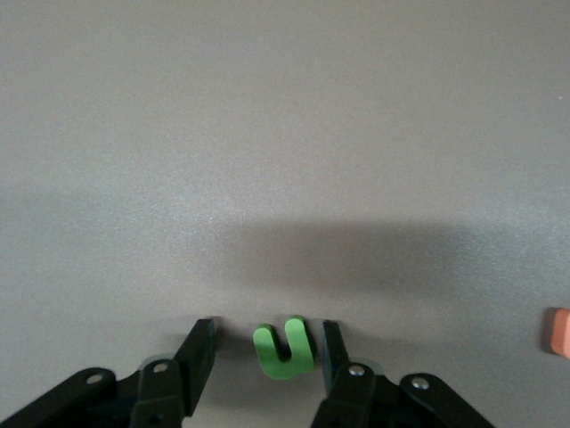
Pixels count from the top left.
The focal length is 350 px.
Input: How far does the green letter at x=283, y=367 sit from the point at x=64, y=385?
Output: Approx. 8.2 cm.
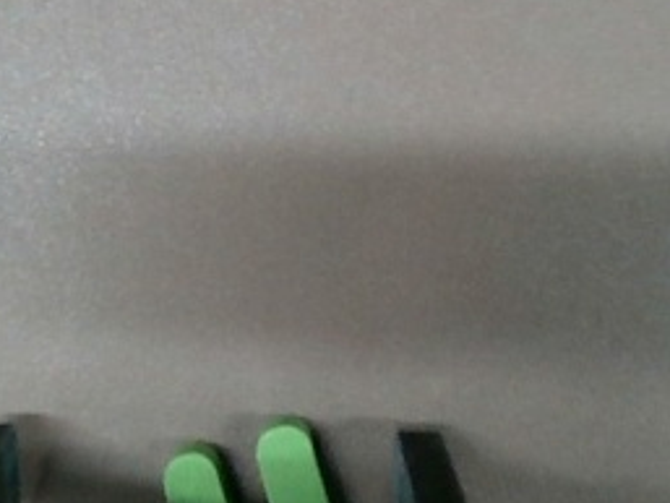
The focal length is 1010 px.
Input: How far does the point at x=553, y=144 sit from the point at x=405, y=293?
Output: Approx. 3.3 cm.
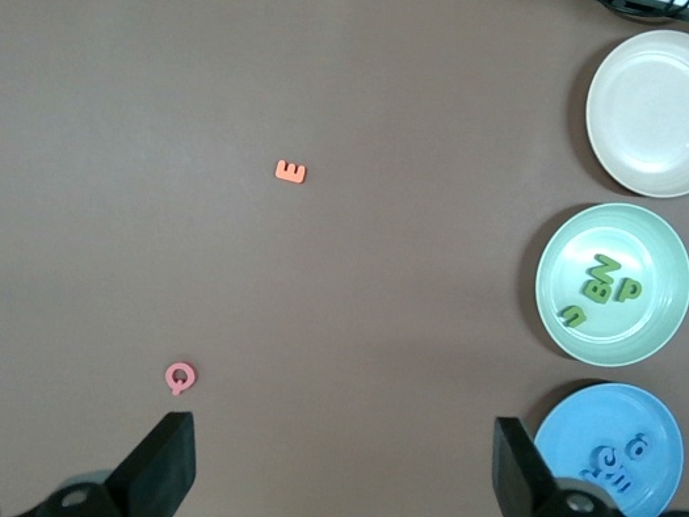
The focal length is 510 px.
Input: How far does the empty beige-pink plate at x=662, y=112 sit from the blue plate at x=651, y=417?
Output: Approx. 38.2 cm.
